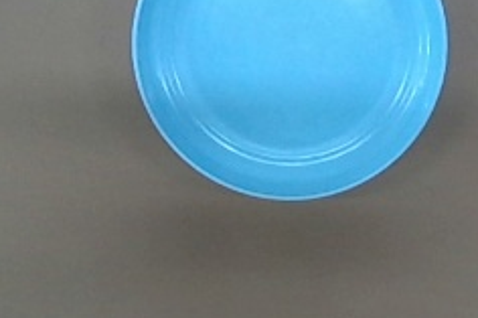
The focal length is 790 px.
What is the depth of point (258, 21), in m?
0.512
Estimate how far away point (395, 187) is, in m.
0.537
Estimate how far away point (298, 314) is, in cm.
55.3
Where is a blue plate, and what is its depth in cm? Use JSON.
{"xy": [292, 45], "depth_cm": 51.4}
